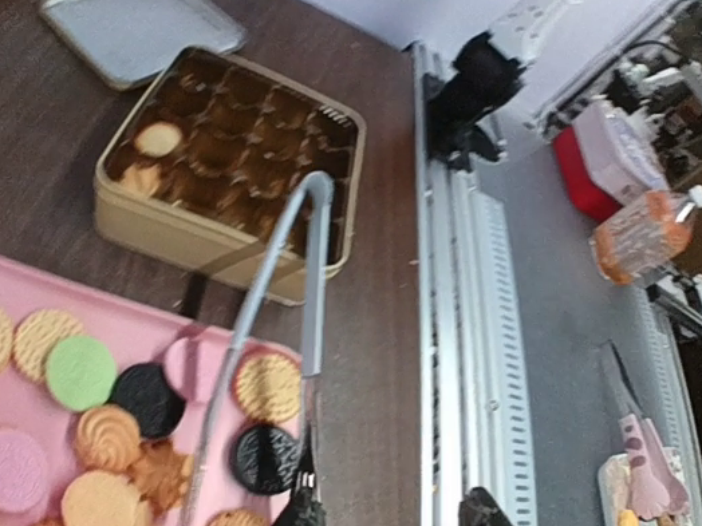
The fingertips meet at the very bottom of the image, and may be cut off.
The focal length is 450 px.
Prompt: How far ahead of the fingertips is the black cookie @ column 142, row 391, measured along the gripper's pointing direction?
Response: 11.9 cm

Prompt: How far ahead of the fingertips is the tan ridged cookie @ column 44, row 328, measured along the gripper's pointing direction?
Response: 11.7 cm

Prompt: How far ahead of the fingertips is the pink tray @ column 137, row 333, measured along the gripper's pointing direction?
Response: 15.3 cm

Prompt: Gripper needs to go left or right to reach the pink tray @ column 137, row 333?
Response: Left

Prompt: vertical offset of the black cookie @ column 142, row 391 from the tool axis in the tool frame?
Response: Down: 7.1 cm

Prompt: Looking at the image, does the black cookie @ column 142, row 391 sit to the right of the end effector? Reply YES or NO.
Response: NO

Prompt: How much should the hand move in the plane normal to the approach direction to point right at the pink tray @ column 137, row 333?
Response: Left: 16.2 cm, then down: 5.3 cm

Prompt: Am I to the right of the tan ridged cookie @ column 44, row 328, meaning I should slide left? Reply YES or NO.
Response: YES

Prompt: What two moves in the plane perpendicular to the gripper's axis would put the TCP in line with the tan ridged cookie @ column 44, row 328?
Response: Left: 20.6 cm, then down: 3.0 cm

